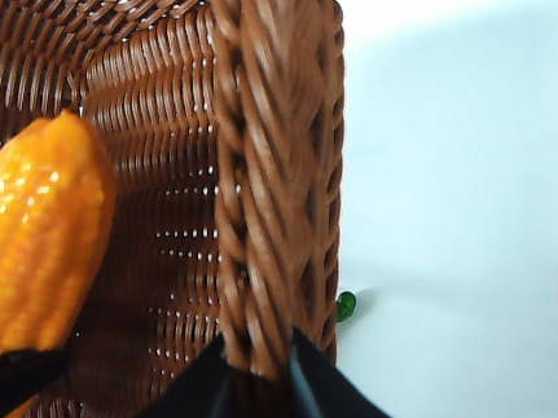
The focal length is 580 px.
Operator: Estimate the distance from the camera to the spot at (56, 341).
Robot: 18.7 centimeters
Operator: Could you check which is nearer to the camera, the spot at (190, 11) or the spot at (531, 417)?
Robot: The spot at (190, 11)
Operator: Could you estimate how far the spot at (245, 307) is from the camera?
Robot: 11.1 centimeters
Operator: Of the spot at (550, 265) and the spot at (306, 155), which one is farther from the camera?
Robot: The spot at (550, 265)
